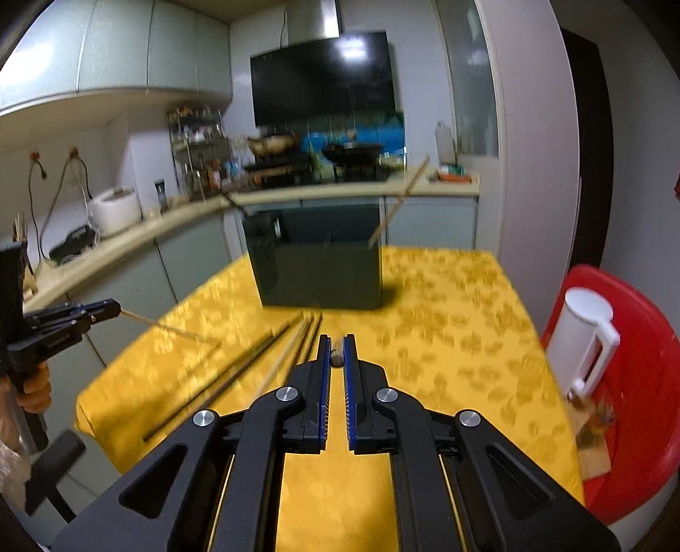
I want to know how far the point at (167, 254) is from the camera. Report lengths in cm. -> around 89.2 centimeters
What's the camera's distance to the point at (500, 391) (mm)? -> around 240 millimeters
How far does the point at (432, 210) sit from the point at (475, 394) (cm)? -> around 88.1 centimeters
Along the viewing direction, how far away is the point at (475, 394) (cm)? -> around 24.5 centimeters
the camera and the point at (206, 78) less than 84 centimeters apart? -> no
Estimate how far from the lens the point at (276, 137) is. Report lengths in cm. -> around 119.1 centimeters
